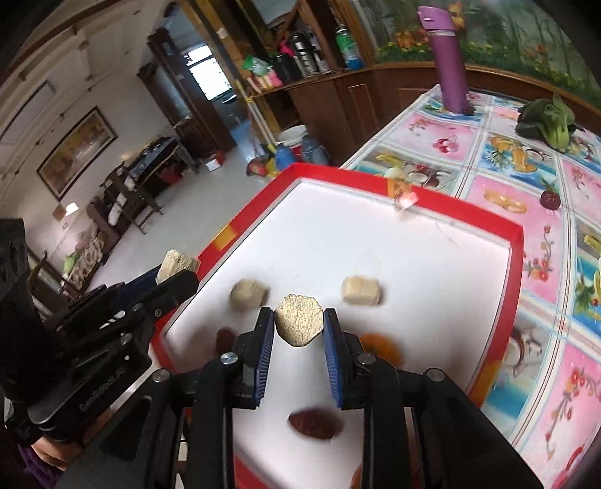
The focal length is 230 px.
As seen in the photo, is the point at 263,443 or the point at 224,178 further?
the point at 224,178

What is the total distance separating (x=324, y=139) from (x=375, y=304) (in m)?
1.62

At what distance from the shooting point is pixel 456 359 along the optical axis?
109 millimetres

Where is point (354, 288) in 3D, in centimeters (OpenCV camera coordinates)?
(3.6, 2.2, 14.3)

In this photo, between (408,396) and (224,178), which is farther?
(224,178)

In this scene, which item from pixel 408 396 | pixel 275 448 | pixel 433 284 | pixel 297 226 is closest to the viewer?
pixel 408 396

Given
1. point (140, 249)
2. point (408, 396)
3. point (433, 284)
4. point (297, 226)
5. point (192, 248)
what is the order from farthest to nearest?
point (140, 249) → point (192, 248) → point (297, 226) → point (433, 284) → point (408, 396)

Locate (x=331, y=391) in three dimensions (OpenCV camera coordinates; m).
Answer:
(0.021, 0.087, 0.128)

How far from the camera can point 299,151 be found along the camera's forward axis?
1586 mm

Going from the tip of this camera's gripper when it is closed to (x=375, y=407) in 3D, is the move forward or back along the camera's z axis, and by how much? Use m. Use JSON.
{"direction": "back", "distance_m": 0.076}

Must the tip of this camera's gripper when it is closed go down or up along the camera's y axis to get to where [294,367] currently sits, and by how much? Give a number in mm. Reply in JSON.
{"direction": "down", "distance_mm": 41}

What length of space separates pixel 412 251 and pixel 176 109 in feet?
15.60

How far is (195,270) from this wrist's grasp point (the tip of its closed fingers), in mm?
83

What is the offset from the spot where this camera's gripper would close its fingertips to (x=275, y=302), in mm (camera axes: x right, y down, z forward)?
(-19, 3, 56)

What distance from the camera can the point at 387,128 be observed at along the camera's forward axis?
0.30 metres

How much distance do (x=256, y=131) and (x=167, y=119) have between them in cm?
313.7

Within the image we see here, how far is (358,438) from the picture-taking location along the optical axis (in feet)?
0.34

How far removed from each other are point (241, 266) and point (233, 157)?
3154 mm

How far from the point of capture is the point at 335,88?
1078mm

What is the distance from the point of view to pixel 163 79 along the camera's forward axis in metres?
2.66

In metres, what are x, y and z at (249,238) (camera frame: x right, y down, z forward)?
(-0.052, -0.017, 0.249)

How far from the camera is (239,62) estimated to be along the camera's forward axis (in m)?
1.36

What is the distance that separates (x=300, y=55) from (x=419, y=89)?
0.87 meters

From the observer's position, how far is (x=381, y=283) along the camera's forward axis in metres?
0.16

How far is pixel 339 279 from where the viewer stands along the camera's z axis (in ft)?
0.59

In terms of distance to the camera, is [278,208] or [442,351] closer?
[442,351]

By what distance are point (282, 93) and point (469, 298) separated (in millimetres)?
2116
